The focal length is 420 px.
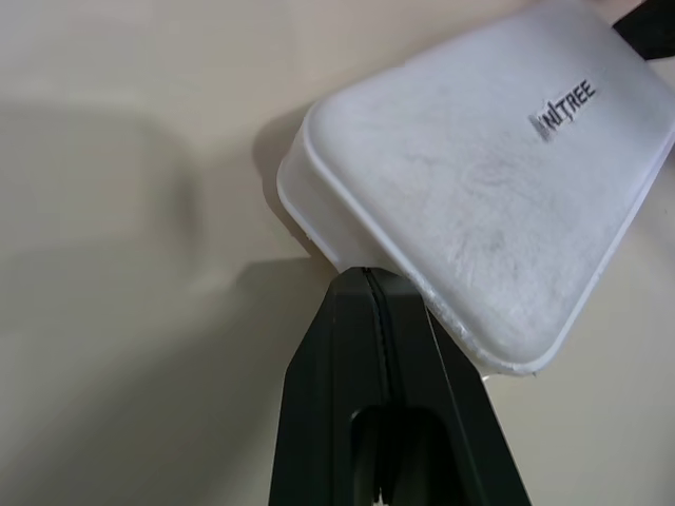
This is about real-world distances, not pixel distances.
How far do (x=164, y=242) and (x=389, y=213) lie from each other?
0.05 metres

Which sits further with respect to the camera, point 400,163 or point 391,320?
point 400,163

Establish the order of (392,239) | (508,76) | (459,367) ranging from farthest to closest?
(508,76) → (392,239) → (459,367)

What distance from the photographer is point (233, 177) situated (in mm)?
111

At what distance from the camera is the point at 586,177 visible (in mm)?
123

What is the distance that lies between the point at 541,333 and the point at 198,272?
7.9 cm

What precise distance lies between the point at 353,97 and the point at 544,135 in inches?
2.47

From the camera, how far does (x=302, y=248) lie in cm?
11.2

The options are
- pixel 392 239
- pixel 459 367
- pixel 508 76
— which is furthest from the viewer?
pixel 508 76

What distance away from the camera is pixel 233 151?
11.4cm

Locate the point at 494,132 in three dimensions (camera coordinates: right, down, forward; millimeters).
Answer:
(43, -34, 115)

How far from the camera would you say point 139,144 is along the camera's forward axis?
10.5 cm

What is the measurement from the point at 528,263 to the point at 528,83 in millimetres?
68

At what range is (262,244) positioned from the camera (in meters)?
0.11

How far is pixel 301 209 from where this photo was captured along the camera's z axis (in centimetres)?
10.4

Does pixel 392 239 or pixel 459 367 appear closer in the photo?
pixel 459 367

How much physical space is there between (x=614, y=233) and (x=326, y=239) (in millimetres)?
83

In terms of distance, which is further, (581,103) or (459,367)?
(581,103)

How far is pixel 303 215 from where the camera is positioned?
4.10 inches

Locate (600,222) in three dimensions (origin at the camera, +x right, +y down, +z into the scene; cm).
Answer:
(7.4, -0.9, 11.7)

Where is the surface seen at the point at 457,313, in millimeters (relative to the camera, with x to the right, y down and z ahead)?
(25, 13, 88)

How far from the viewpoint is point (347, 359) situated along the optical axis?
0.06 meters

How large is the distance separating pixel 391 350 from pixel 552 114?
0.11 metres
